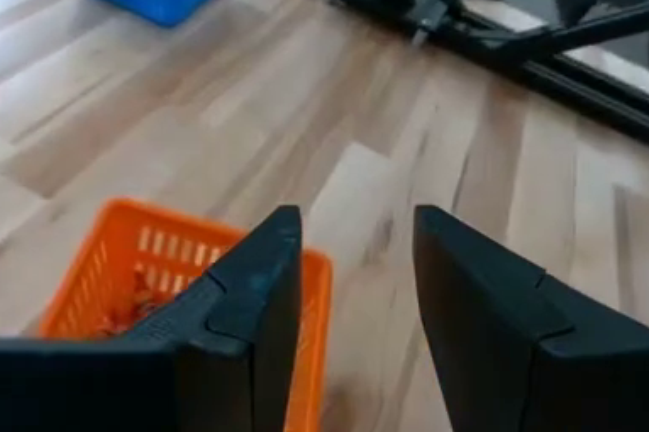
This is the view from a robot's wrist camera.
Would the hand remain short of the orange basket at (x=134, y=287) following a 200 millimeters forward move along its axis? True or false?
False.

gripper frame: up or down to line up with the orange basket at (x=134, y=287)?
Down.

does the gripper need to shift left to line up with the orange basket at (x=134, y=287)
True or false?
True.

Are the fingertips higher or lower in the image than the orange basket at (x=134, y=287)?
Higher.

